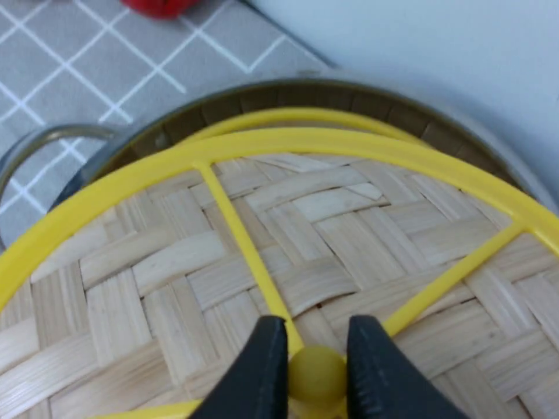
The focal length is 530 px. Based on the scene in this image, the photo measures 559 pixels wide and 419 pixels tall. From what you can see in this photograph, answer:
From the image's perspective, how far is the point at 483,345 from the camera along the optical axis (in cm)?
13.0

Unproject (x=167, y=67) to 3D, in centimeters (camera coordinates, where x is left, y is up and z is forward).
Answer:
(7.6, 9.6, 36.4)

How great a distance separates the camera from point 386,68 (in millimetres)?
348

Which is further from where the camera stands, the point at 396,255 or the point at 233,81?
the point at 233,81

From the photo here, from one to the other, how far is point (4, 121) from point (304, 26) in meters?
0.209

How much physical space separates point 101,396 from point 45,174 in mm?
251

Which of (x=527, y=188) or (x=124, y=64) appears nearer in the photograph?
(x=527, y=188)

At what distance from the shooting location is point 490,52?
283 millimetres

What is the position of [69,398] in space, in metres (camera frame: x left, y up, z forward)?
(0.049, -0.044, 0.125)

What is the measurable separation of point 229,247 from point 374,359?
0.066 m

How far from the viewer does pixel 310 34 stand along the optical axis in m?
0.373

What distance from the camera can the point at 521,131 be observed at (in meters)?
0.314

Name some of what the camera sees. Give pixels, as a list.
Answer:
- lid (322,233)

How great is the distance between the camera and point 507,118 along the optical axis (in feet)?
1.026

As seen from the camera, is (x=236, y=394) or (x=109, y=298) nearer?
(x=236, y=394)

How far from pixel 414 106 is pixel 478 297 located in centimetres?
16.0

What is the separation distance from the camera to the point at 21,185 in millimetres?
339

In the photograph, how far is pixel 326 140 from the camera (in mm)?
185
